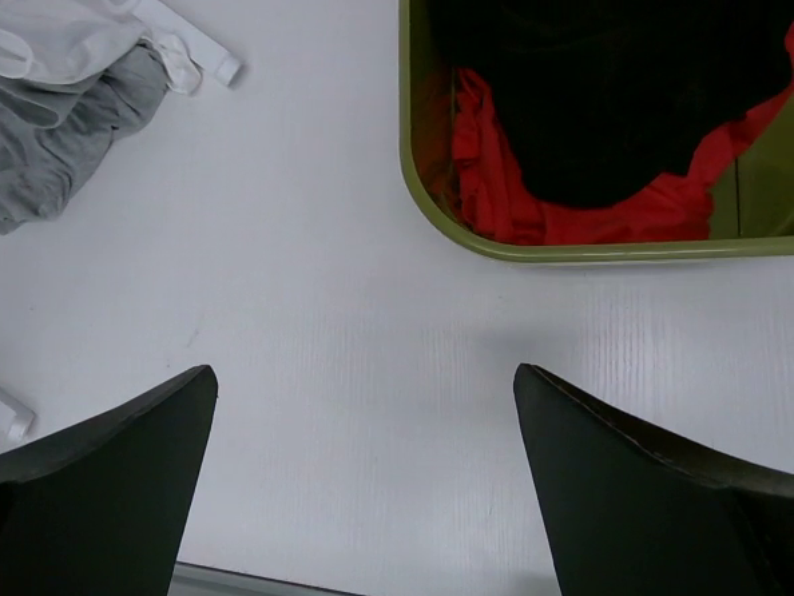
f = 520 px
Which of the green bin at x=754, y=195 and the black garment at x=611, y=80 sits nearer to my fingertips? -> the black garment
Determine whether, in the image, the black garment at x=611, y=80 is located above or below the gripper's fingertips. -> above
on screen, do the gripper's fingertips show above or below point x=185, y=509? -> above
